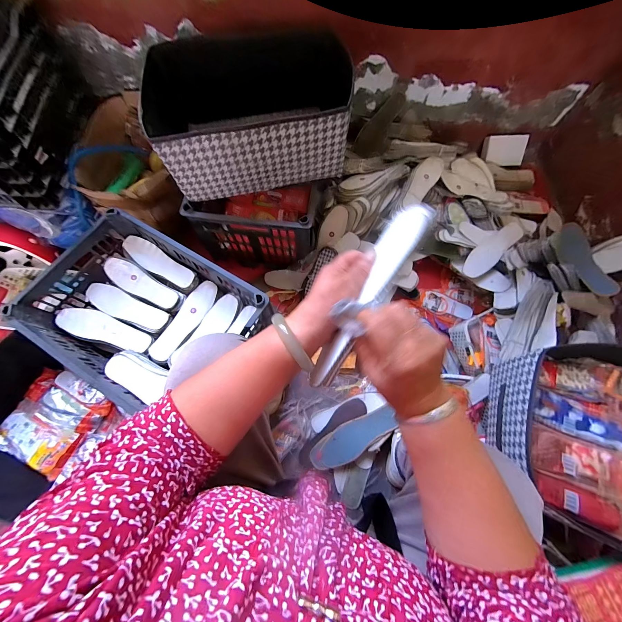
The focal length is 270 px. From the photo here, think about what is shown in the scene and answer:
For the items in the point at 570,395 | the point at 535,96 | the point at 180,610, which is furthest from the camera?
the point at 535,96

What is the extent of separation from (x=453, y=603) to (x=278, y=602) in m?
0.18

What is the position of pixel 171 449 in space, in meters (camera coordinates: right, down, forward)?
(-0.138, 0.136, 0.265)

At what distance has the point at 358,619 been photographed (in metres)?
0.18

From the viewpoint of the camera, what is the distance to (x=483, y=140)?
3.568 ft

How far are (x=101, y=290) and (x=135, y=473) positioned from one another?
680 mm

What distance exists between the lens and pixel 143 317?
2.464ft

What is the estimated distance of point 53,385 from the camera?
78.4cm

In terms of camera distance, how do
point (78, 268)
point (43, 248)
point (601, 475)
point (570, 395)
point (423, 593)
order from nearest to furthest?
point (423, 593), point (601, 475), point (570, 395), point (78, 268), point (43, 248)

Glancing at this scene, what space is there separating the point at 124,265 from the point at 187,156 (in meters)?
0.35

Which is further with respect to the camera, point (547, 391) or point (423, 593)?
point (547, 391)

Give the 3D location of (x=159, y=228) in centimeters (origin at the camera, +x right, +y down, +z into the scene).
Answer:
(-45.5, -24.8, 80.8)

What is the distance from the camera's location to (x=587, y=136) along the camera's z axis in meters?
0.95

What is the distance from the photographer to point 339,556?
0.777 ft

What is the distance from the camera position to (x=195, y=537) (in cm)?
20.8

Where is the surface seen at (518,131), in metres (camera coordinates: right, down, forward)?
(0.825, -0.714, 1.070)

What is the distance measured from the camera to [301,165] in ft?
2.10

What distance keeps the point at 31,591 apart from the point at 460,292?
1041 millimetres

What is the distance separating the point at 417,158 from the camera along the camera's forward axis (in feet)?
2.74

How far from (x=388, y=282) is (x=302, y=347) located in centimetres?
11.2

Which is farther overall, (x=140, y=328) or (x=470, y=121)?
(x=470, y=121)

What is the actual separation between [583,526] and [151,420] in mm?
659
